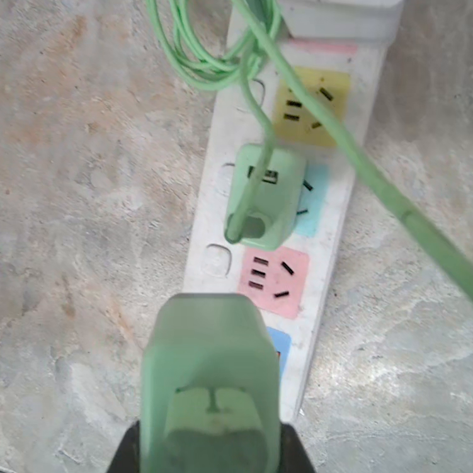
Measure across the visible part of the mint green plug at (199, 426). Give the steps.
True span ≈ 2.3 cm
Edge pixels: (140, 426), (279, 426)
Span in pixels = 279 - 140 = 139 px
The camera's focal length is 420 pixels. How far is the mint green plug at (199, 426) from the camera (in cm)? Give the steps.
Depth = focal length × true span / span in pixels = 420 × 2.3 / 139 = 6.9 cm
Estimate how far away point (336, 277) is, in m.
0.246
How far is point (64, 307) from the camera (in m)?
0.315
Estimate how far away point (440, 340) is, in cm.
23.0
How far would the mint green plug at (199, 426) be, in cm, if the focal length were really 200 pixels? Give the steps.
Depth = focal length × true span / span in pixels = 200 × 2.3 / 139 = 3.3 cm
